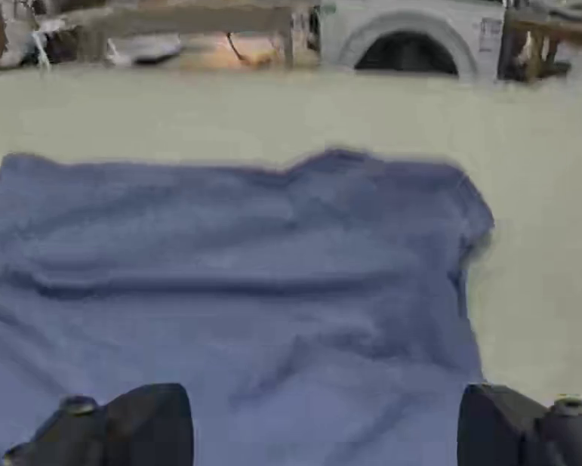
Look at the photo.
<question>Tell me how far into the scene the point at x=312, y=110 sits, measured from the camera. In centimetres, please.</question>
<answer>75.3 centimetres</answer>
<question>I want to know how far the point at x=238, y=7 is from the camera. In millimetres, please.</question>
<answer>1109 millimetres</answer>
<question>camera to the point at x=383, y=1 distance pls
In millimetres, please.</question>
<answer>1170 millimetres</answer>
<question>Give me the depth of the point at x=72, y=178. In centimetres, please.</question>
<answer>50.3 centimetres</answer>
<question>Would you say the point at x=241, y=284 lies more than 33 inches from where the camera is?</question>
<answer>no</answer>
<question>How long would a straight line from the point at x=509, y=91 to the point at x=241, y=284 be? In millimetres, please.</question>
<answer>899 millimetres</answer>
